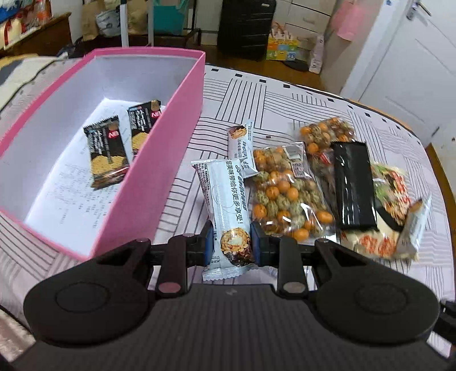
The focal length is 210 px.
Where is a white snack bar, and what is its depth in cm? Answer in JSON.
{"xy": [225, 205], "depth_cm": 14.9}
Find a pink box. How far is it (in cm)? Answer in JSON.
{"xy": [173, 154], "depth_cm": 23.4}
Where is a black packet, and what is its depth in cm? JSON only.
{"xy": [353, 182], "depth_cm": 23.3}
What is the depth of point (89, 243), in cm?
19.8
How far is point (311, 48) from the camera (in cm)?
145.0
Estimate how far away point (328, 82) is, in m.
1.34
